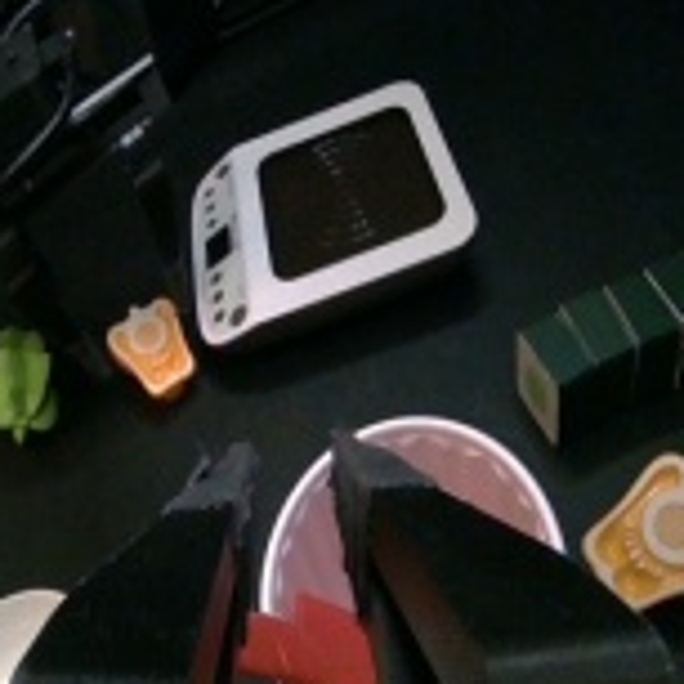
Q: Can you tell me which is farther away, pixel <274, 301> or the dark green block at <628, 346>?
A: pixel <274, 301>
Q: Can you tell me which is farther away, pixel <592, 435> or pixel <654, 552>?
A: pixel <592, 435>
Q: Can you tell me which is farther away, pixel <181, 413> or pixel <605, 467>?
A: pixel <181, 413>
Q: Estimate the distance between the camera and pixel <458, 350>. [cm]
A: 43.2
Q: In this photo, does pixel <315, 346> lie less than 31 cm from the point the shot was taken from? True or false?
A: false
Q: Distance, the dark green block at <628, 346> to pixel <315, 346> in cm?
A: 18.5
